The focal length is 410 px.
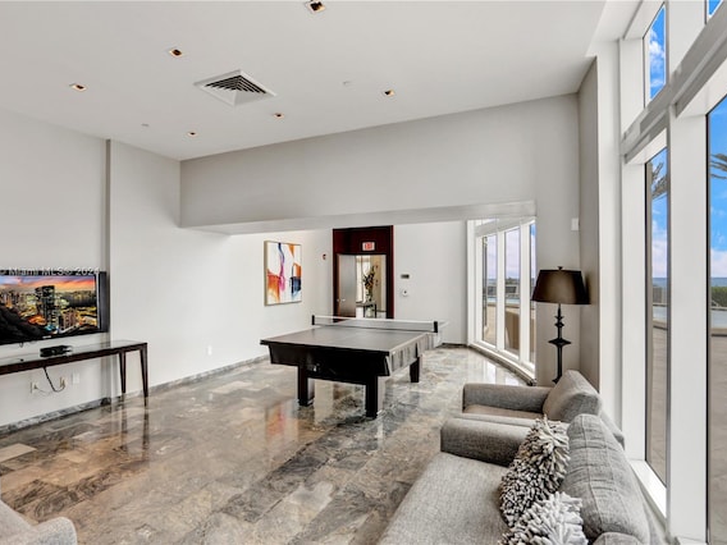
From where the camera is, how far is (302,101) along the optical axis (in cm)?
397

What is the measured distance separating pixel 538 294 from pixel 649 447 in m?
1.34

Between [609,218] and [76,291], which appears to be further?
[76,291]

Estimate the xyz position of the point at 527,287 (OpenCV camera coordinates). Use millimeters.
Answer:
(2586, 232, 6570)

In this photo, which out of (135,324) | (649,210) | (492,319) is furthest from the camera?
(492,319)

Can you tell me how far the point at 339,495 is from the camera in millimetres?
2831

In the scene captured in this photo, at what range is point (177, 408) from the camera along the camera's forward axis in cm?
469

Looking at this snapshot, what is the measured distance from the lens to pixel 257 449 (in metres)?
3.57

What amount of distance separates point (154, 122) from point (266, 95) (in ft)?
4.91

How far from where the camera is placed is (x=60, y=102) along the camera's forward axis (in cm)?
383

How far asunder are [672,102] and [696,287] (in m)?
1.00

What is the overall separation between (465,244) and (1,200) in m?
7.76

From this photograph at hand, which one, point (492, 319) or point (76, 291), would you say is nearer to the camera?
point (76, 291)

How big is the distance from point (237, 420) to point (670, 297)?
3.91 metres

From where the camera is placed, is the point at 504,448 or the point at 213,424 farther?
the point at 213,424

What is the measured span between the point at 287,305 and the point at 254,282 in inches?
44.0

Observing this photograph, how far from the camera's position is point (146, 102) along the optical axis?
388 cm

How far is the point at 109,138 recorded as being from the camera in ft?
16.1

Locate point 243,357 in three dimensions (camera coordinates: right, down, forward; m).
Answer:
(-2.11, 1.49, 7.05)

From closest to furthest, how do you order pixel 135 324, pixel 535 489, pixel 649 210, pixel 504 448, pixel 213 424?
pixel 535 489 < pixel 504 448 < pixel 649 210 < pixel 213 424 < pixel 135 324

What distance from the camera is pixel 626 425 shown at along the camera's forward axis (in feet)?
10.4

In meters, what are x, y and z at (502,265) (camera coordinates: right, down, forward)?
(2.57, -0.13, 7.73)

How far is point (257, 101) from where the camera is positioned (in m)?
3.95
